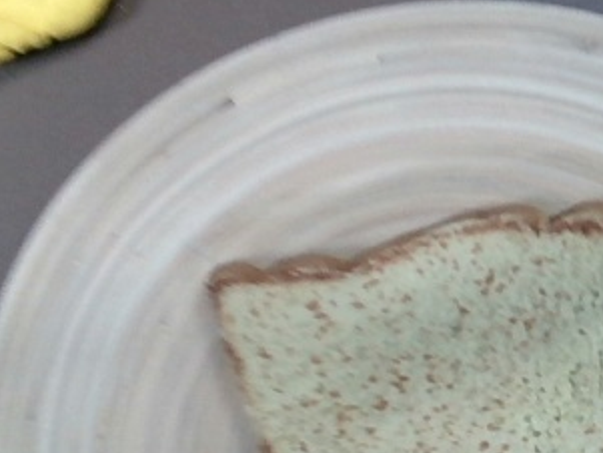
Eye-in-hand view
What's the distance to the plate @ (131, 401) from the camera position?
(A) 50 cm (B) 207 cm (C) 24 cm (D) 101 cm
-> C
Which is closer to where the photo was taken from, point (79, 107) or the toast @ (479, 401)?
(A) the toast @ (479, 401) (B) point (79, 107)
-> A
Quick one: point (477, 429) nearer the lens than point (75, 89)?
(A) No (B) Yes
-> B
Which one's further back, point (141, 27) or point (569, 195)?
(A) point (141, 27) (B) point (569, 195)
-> A
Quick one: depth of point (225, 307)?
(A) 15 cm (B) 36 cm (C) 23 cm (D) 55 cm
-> C
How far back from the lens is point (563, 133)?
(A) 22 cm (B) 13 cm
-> A
